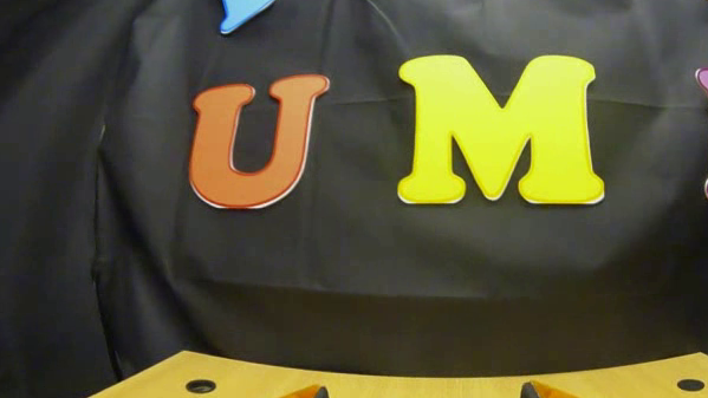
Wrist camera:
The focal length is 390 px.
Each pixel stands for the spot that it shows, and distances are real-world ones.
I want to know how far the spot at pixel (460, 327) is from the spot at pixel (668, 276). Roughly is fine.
I'd say 39 cm.
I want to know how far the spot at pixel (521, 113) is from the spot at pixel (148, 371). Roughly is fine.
I'd say 81 cm.
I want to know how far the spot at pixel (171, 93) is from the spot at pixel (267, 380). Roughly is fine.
I'd say 65 cm.
